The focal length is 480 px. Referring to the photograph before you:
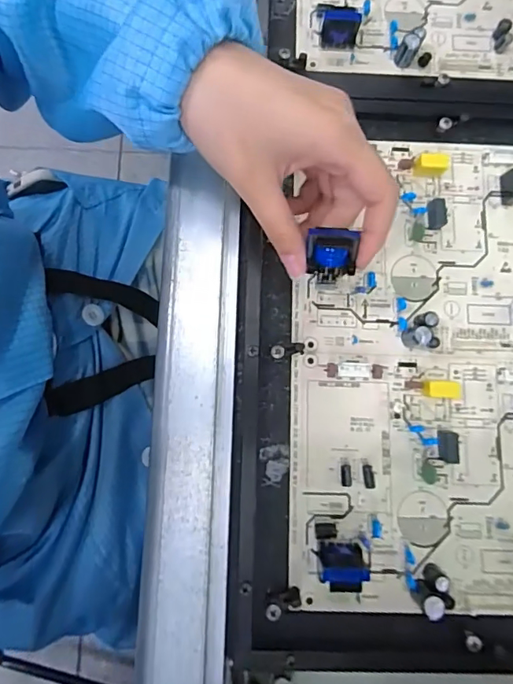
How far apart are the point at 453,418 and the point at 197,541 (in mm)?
169

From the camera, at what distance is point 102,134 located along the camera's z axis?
0.908 ft

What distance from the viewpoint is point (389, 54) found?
32.2 cm

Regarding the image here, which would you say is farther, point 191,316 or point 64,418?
point 64,418

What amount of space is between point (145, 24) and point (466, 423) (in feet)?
0.92

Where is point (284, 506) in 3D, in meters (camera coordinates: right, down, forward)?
(0.016, 0.095, 0.304)

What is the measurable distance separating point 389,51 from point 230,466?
30.2cm

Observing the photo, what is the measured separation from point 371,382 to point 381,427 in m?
0.03

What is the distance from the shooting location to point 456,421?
12.21 inches

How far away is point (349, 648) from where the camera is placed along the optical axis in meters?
0.29

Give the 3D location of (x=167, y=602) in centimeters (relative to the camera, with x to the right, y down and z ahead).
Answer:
(-4.9, 14.0, 28.9)

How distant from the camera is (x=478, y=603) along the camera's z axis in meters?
0.30

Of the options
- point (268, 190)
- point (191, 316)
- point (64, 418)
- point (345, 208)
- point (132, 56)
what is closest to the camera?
point (132, 56)

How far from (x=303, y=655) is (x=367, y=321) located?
18.9 centimetres

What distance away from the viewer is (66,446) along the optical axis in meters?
0.41

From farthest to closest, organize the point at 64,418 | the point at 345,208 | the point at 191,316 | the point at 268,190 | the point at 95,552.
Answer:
the point at 95,552
the point at 64,418
the point at 191,316
the point at 345,208
the point at 268,190

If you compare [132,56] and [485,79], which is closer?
[132,56]

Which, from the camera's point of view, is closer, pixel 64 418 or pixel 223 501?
pixel 223 501

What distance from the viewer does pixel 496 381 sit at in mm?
312

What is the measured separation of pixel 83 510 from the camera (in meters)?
0.43

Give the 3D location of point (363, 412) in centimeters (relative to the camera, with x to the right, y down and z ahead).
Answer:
(6.6, 4.1, 30.9)

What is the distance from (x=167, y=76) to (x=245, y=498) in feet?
0.76

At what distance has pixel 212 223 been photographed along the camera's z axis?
0.30 m
